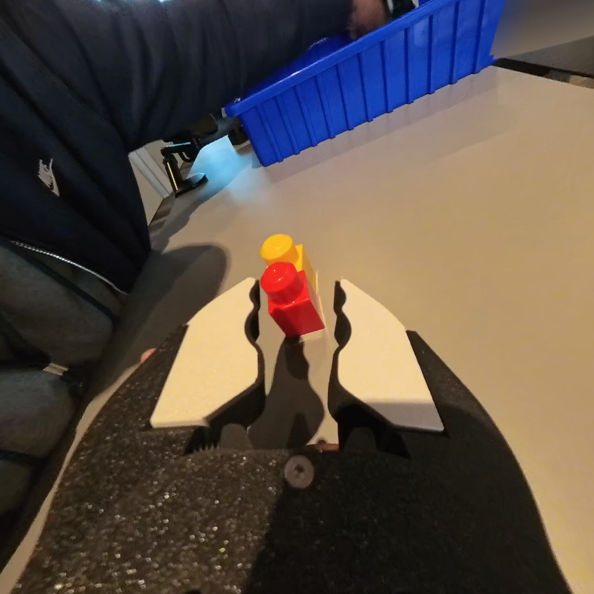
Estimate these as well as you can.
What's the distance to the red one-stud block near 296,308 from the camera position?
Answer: 17 cm
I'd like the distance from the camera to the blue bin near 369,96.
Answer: 38 cm
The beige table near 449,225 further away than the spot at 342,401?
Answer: yes
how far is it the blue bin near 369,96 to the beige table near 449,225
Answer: 30 cm
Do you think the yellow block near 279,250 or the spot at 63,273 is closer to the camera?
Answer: the yellow block near 279,250
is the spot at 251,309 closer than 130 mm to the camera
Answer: yes
